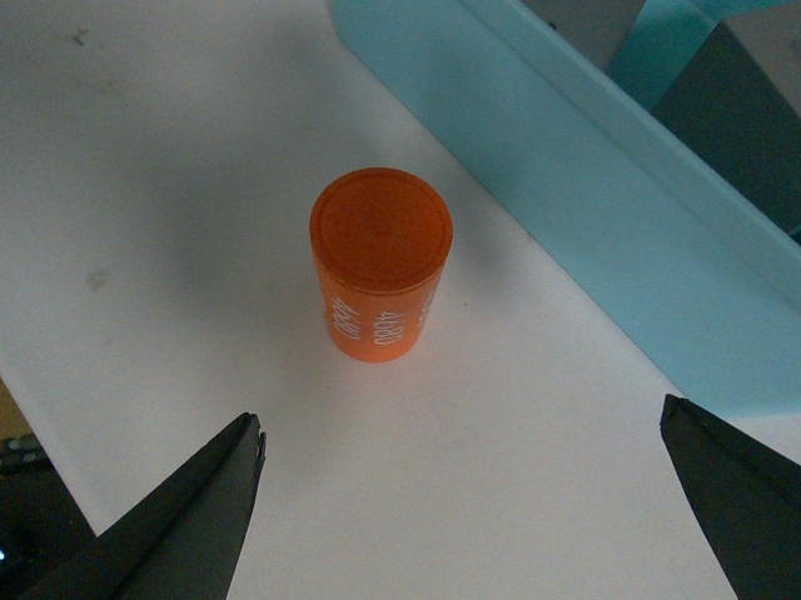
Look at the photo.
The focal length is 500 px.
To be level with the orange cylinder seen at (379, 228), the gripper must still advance 0.076 metres.
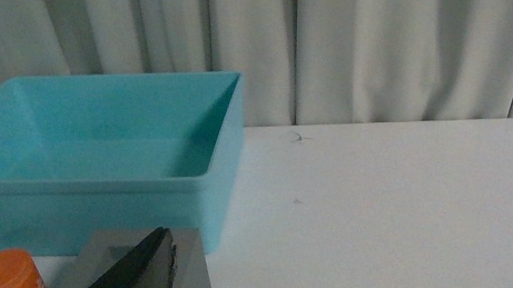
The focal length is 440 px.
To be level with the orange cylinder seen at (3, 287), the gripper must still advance 0.143 metres.
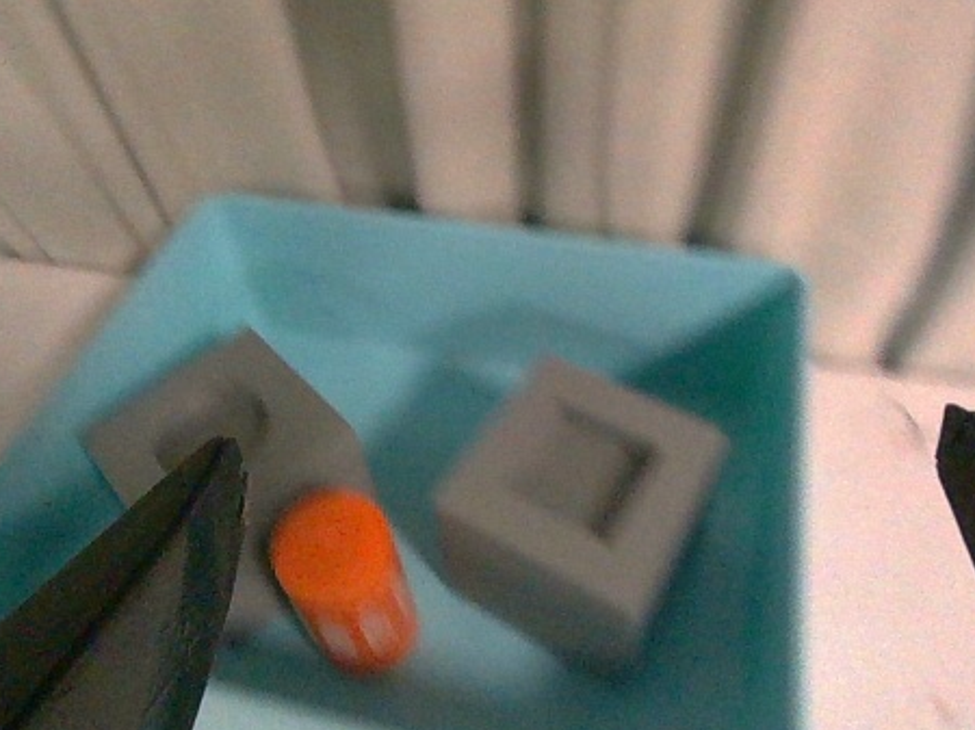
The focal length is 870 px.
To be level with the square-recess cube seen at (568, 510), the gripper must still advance 0.167 metres.
